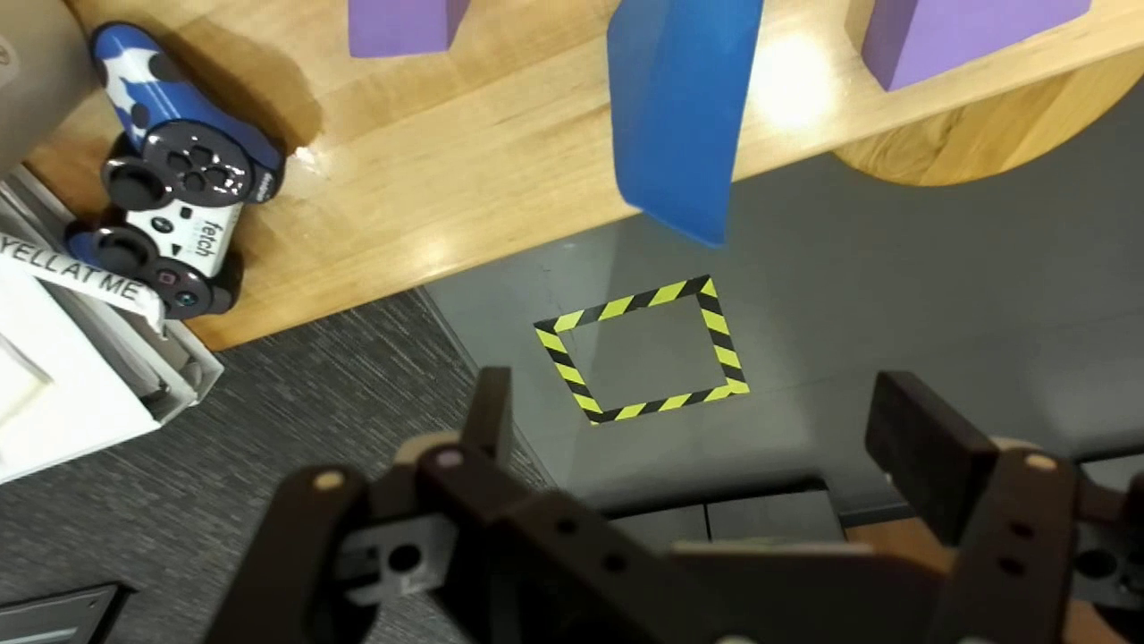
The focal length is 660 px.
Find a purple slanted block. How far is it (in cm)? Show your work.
Position in the image: (399, 28)
Edge pixels: (349, 29), (457, 29)
Size in pixels = 457 − 349 = 108 px
Physical size ≈ 3.8 cm
Distance from the camera = focal length × physical size ÷ size in pixels = 660 × 3.8 ÷ 108 = 23.2 cm
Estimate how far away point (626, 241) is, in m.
1.57
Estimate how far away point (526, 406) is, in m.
2.00
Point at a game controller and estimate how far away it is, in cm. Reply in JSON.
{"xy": [197, 157], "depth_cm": 29.8}
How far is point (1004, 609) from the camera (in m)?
0.07
